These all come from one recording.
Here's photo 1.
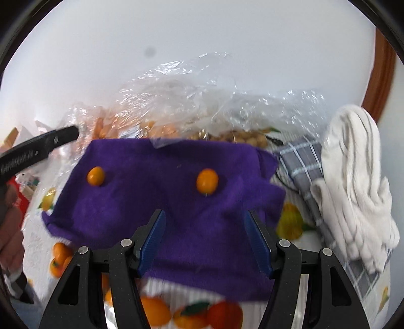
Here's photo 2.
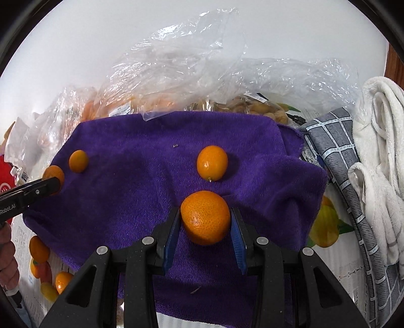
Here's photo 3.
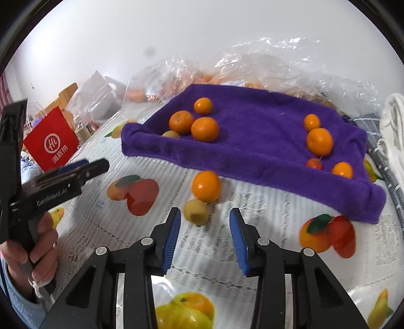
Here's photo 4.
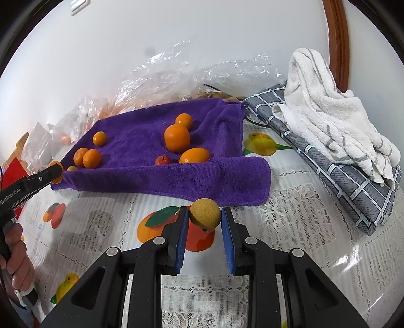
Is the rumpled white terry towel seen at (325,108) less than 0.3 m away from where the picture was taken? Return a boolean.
true
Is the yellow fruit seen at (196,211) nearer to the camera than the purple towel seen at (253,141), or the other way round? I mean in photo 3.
Should be the yellow fruit.
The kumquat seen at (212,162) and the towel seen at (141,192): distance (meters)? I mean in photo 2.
The distance is about 0.082 m.
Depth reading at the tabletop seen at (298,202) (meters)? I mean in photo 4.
The camera is 0.146 m from the tabletop seen at (298,202).
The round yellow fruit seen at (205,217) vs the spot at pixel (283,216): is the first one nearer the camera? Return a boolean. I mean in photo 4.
true
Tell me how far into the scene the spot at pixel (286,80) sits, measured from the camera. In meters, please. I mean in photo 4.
0.278 m, roughly.
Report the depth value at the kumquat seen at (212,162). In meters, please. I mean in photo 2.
0.146 m from the camera.
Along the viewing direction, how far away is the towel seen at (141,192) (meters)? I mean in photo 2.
It's 0.158 m away.
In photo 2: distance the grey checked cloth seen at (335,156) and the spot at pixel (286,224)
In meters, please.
It comes to 0.114 m.
